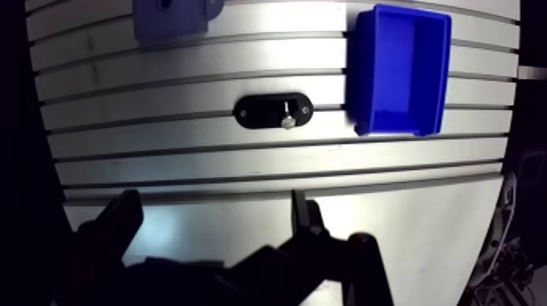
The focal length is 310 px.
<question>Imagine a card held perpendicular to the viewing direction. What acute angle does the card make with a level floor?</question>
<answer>20 degrees</answer>
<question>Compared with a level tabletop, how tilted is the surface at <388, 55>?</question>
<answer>2 degrees</answer>
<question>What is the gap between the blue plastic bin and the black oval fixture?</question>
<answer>2in</answer>
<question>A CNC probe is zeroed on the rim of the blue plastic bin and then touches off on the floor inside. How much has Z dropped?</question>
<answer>3in</answer>
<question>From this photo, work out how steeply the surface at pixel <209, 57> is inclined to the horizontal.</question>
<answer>0 degrees</answer>
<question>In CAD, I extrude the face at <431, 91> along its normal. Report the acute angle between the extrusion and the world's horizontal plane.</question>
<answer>4 degrees</answer>
